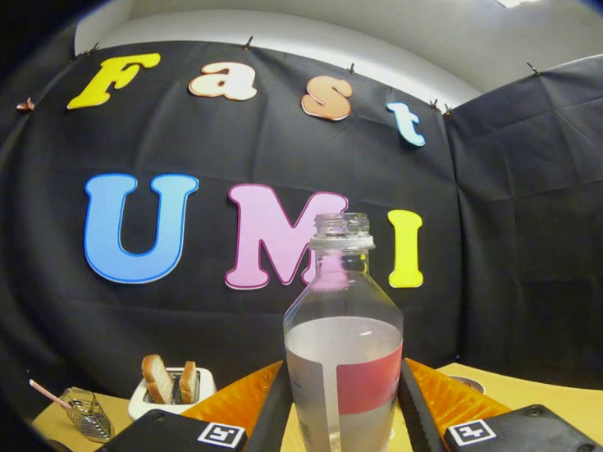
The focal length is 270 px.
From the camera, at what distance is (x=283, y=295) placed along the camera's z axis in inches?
25.10

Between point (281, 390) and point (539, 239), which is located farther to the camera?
point (539, 239)

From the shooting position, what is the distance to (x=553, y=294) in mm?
613

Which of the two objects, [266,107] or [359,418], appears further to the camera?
[266,107]

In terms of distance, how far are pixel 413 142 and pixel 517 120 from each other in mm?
533

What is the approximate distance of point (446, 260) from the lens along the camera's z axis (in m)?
0.920

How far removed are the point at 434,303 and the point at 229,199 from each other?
0.784m

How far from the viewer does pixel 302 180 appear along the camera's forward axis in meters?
0.747

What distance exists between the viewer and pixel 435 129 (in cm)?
114.2

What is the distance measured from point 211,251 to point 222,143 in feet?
1.076

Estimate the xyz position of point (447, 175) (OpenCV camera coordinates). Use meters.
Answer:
(0.643, -0.282, 1.067)

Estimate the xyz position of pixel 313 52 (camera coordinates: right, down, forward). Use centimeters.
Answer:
(0.6, -94.4, 101.2)

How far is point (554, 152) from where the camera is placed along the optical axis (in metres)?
0.671

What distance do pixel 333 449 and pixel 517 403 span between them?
54.7cm

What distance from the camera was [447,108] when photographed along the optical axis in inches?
50.35

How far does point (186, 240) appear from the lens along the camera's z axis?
1.910 feet

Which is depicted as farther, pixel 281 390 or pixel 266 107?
pixel 266 107
